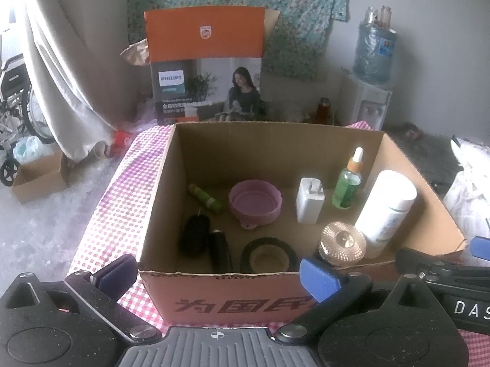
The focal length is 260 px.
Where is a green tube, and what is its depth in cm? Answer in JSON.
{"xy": [205, 198], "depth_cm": 34.1}
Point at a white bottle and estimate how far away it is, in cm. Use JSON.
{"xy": [386, 209], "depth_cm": 22.5}
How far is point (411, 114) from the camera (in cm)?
146.3
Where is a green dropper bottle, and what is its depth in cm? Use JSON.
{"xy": [349, 183], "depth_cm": 31.1}
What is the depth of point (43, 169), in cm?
109.7
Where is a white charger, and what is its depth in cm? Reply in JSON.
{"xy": [310, 200], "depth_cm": 29.6}
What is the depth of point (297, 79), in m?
1.44
